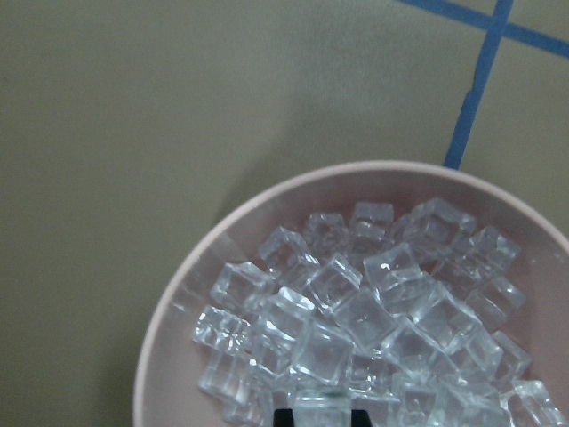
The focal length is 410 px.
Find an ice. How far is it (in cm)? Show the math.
Pixel: (323, 350)
Edge pixels: (298, 340), (346, 363)
Size in the image = √((346 − 298)² + (363 − 340)²) = 53 px
True size ≈ 2.6 cm
Depth = focal length × true size ÷ size in the image = 410 × 2.6 ÷ 53 = 20.1 cm
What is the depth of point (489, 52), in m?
0.26
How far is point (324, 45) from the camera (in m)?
0.26
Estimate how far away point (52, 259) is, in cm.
26.2
